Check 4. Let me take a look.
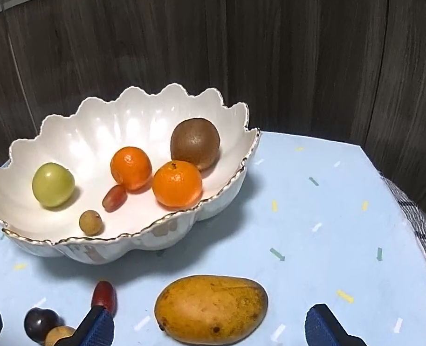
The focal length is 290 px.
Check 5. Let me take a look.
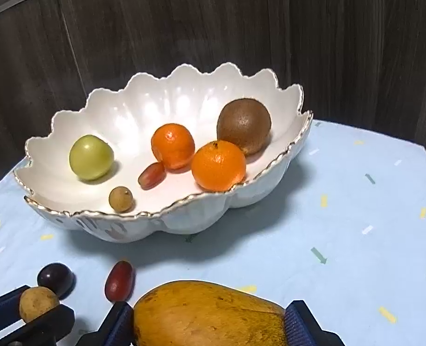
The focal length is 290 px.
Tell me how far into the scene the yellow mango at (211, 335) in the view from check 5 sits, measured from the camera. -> 94 mm
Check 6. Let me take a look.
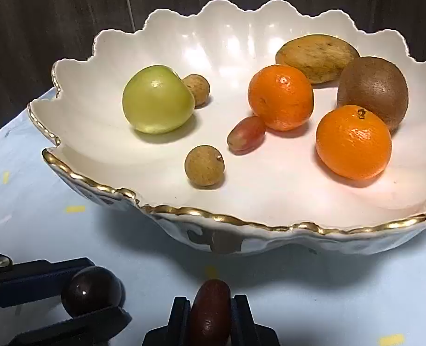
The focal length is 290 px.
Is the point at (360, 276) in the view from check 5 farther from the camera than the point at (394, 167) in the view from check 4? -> no
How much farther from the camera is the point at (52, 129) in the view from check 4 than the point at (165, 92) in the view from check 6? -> 161 mm
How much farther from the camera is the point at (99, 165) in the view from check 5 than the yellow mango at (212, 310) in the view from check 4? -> 119 mm
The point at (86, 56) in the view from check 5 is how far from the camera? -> 479 mm
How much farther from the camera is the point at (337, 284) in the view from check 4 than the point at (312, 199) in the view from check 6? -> 47 mm
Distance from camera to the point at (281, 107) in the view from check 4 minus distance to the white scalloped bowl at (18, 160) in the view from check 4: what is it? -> 259 mm
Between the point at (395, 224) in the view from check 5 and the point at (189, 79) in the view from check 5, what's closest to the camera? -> the point at (395, 224) in the view from check 5
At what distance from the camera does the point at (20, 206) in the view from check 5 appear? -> 283 mm
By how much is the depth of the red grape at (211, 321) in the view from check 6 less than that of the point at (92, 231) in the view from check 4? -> 137 mm
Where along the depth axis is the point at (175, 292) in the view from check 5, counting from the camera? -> 109 mm
